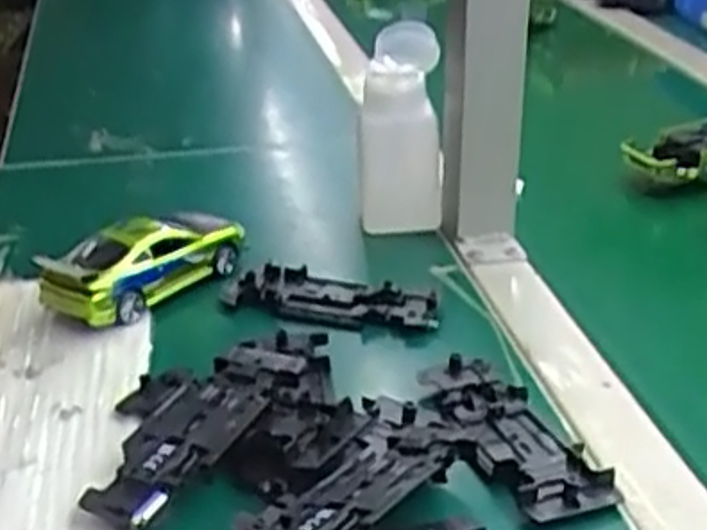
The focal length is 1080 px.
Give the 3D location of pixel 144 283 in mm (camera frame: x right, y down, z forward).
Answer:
(-123, 11, 640)

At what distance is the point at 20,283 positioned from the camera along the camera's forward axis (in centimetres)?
66.3

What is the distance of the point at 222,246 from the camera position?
0.666m

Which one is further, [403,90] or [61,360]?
[403,90]

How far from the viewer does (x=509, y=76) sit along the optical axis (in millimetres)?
829

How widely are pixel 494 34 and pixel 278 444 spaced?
410 mm

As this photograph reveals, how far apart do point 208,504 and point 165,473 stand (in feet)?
0.081

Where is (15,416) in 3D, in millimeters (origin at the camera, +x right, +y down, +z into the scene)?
(-167, 75, 542)

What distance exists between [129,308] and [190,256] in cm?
5.9

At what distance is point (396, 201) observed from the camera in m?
0.689

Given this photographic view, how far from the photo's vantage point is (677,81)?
1.258 meters

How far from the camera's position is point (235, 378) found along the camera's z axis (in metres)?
0.533

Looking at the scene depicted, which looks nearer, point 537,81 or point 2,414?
point 2,414

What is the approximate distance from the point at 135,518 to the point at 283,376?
10.6 centimetres

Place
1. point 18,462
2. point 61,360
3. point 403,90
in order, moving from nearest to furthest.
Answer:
point 18,462, point 61,360, point 403,90

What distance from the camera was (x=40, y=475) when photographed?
490mm

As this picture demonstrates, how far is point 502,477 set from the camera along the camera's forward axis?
47.3cm

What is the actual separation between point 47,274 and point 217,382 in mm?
140

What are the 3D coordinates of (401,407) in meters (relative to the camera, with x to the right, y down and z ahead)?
(0.023, 0.068, 0.513)

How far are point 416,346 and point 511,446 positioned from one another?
103 mm

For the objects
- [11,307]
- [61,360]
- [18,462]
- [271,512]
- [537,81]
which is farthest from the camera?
[537,81]

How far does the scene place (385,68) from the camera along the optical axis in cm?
71.8

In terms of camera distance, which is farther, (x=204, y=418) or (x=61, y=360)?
(x=61, y=360)
